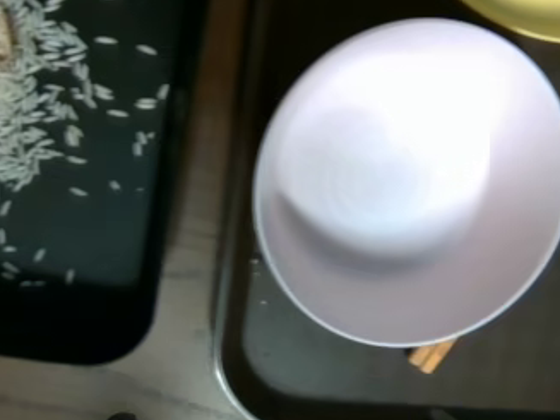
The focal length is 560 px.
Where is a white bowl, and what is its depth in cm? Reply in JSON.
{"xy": [417, 167], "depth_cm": 24.3}
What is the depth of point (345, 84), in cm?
22.3
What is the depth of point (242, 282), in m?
0.249
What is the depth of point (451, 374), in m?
0.278
